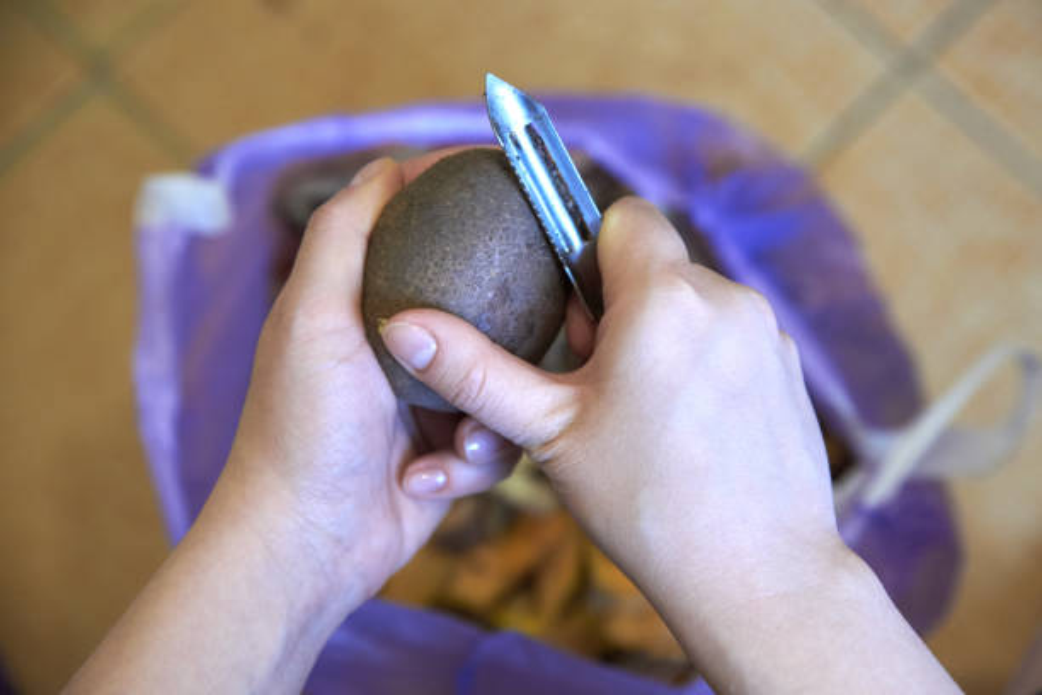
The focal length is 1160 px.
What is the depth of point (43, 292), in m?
0.693
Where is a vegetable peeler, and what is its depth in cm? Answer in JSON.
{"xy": [549, 186], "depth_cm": 34.3}
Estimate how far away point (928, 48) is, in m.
0.655
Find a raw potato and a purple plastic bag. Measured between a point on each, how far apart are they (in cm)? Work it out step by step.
Raw potato: at (462, 261), depth ≈ 34.3 cm
Purple plastic bag: at (646, 159), depth ≈ 53.2 cm
Difference across the image ≈ 9.6 cm
Depth difference = 53.2 - 34.3 = 18.9 cm
Straight-line distance = sqrt(difference across the image^2 + depth difference^2) = sqrt(9.6^2 + 18.9^2) = 21.2 cm
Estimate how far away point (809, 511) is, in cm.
32.6
